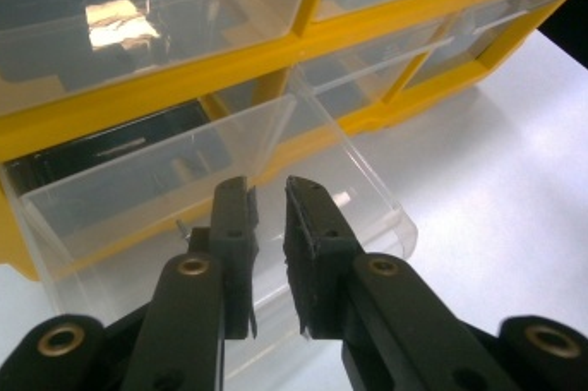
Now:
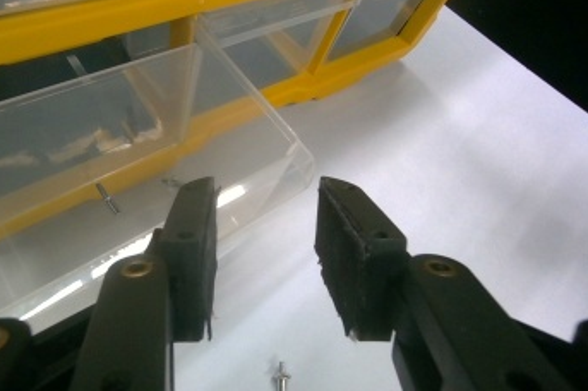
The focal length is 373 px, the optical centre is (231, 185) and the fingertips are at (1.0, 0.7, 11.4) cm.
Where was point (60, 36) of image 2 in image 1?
[171, 96]
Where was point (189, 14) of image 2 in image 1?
[288, 65]
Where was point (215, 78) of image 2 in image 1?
[299, 116]
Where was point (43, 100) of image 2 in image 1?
[142, 156]
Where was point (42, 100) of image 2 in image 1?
[143, 155]
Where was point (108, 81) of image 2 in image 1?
[201, 133]
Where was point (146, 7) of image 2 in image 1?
[252, 63]
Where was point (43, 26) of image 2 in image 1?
[160, 89]
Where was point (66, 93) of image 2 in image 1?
[162, 148]
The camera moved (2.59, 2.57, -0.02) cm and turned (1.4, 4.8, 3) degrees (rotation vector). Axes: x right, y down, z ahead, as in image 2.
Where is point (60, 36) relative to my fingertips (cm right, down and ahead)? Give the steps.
In image 1: (171, 96)
Lens distortion: small
Without the rotation = (171, 96) rotated by (-1.4, -4.8, -3) degrees = (134, 108)
Disparity in x = 134 - 60 = 74 px
Pixels from centre = 134 - 231 = -97 px
Depth = (focal length * move right - pixels from centre * move ahead) / disparity = (373 * 2.59 - (-97) * (-0.02)) / 74 = (966.07 - 1.94) / 74 = 964.13 / 74 = 13.0 cm
Right of the camera = (x - centre x) * depth / focal length = (60 - 231) * 13.0 / 373 = -6.0 cm
Down from the camera = (y - centre y) * depth / focal length = (36 - 185) * 13.0 / 373 = -5.2 cm
From the fingertips = (right, down, depth) - fingertips = (-6.0, -5.2, 13.0) - (1.0, 0.7, 11.4) = (-7.0, -5.9, 1.6) cm
Between the fingers? no
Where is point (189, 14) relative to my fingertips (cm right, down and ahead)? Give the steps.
In image 1: (288, 65)
Lens distortion: small
Without the rotation = (288, 65) rotated by (-1.4, -4.8, -3) degrees = (250, 74)
Disparity in x = 250 - 189 = 61 px
Pixels from centre = 250 - 231 = 19 px
Depth = (focal length * move right - pixels from centre * move ahead) / disparity = (373 * 2.59 - 19 * (-0.02)) / 61 = (966.07 - (-0.38)) / 61 = 966.45 / 61 = 15.8 cm
Right of the camera = (x - centre x) * depth / focal length = (189 - 231) * 15.8 / 373 = -1.8 cm
Down from the camera = (y - centre y) * depth / focal length = (14 - 185) * 15.8 / 373 = -7.2 cm
From the fingertips = (right, down, depth) - fingertips = (-1.8, -7.2, 15.8) - (1.0, 0.7, 11.4) = (-2.8, -7.9, 4.4) cm
Between the fingers? no
